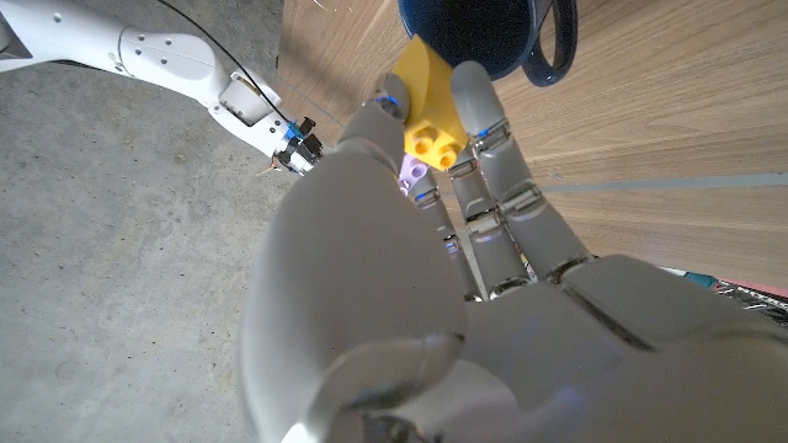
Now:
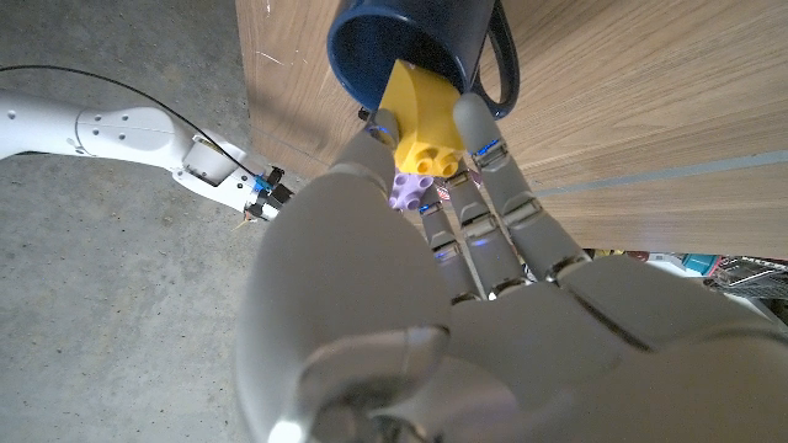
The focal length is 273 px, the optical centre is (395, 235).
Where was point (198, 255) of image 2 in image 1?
[206, 198]
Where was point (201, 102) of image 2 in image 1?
[227, 44]
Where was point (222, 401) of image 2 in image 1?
[212, 344]
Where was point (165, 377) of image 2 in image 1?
[161, 311]
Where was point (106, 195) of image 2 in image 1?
[122, 121]
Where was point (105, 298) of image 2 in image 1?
[110, 224]
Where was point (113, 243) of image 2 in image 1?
[124, 170]
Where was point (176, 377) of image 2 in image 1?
[171, 313]
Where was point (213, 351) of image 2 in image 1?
[210, 295]
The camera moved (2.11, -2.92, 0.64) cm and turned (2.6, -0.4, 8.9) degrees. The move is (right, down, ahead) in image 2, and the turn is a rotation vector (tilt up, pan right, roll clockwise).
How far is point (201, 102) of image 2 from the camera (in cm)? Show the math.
In image 1: (227, 44)
Lens distortion: small, but non-square pixels can throw off triangulation
Depth ≈ 76.2 cm
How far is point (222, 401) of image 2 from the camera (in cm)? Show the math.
In image 1: (212, 344)
Lens distortion: small, but non-square pixels can throw off triangulation
Depth ≈ 80.6 cm
